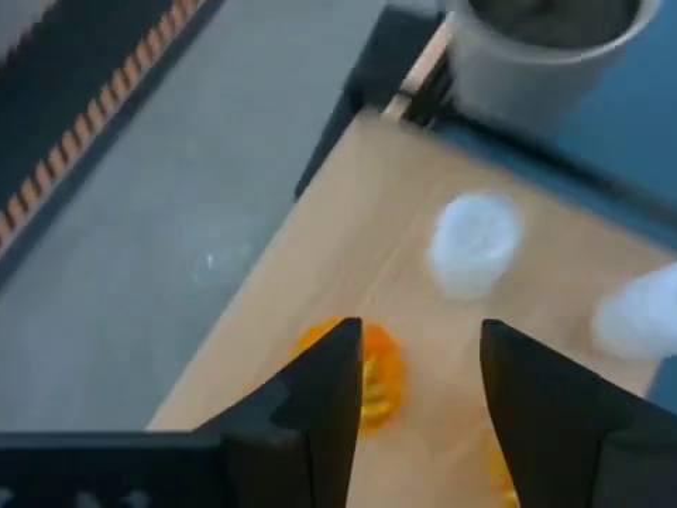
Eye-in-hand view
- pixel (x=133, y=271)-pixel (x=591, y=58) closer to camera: pixel (x=591, y=58)
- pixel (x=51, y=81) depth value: 1.59 metres
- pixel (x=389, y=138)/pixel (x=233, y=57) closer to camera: pixel (x=389, y=138)
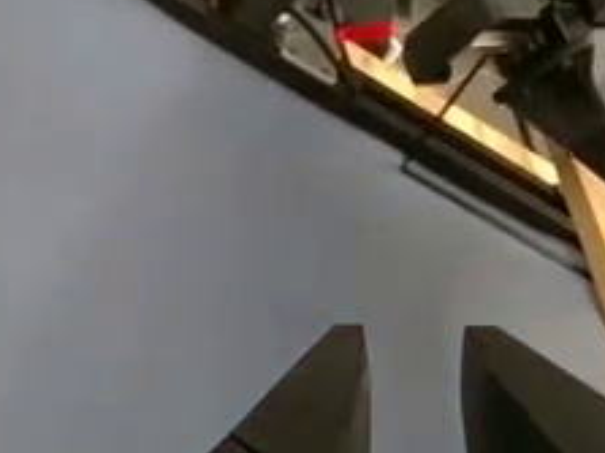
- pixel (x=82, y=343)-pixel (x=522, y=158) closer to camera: pixel (x=82, y=343)
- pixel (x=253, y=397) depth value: 0.41 metres
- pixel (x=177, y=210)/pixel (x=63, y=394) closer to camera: pixel (x=63, y=394)
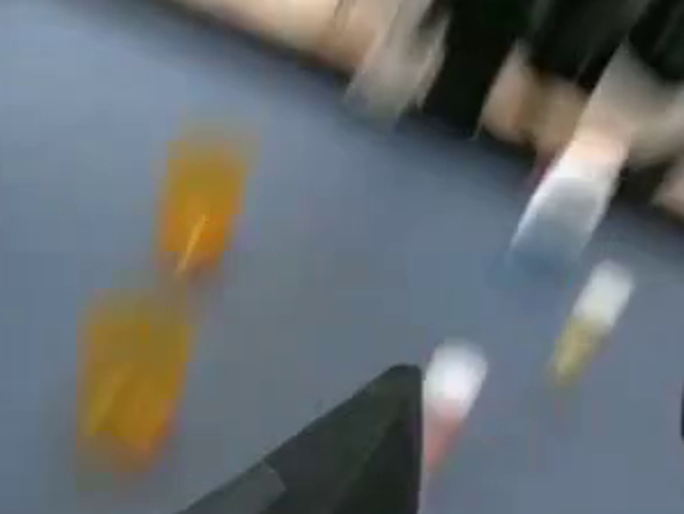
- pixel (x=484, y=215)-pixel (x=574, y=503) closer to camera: pixel (x=574, y=503)
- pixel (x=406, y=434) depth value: 0.09 metres
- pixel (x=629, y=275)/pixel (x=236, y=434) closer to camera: pixel (x=236, y=434)
